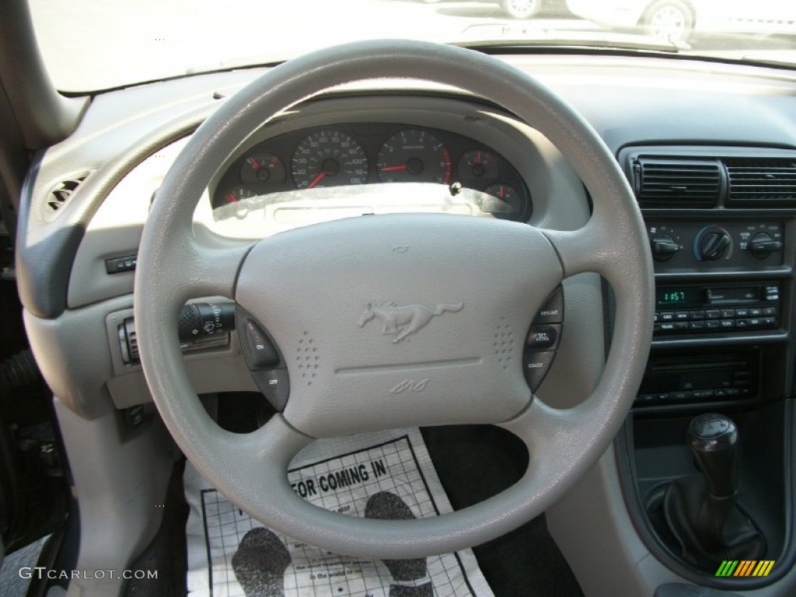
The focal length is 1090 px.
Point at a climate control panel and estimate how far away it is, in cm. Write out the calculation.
Pixel: (716, 245)
Endpoints: (651, 245), (783, 245)
Size in pixels = 783 - 651 = 132 px
Real size ~ 15.9 cm
Distance from the camera = focal length * real size / size in pixels = 1090 * 15.9 / 132 = 131.3 cm
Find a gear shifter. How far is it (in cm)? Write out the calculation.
Pixel: (710, 499)
Endpoints: (706, 415), (710, 569)
Size in pixels = sqrt((710 - 706)**2 + (569 - 415)**2) = 154 px
Real size ~ 18.2 cm
Distance from the camera = focal length * real size / size in pixels = 1090 * 18.2 / 154 = 128.8 cm
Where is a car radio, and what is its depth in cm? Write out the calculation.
Pixel: (716, 307)
Endpoints: (655, 310), (780, 304)
Size in pixels = sqrt((780 - 655)**2 + (310 - 304)**2) = 125 px
Real size ~ 15.1 cm
Distance from the camera = focal length * real size / size in pixels = 1090 * 15.1 / 125 = 131.7 cm
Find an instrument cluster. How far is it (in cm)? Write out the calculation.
Pixel: (372, 165)
Endpoints: (232, 163), (516, 170)
Size in pixels = sqrt((516 - 232)**2 + (170 - 163)**2) = 284 px
Real size ~ 33.9 cm
Distance from the camera = focal length * real size / size in pixels = 1090 * 33.9 / 284 = 130.1 cm
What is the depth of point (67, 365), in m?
1.15
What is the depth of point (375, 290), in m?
1.02
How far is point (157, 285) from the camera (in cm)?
99.1
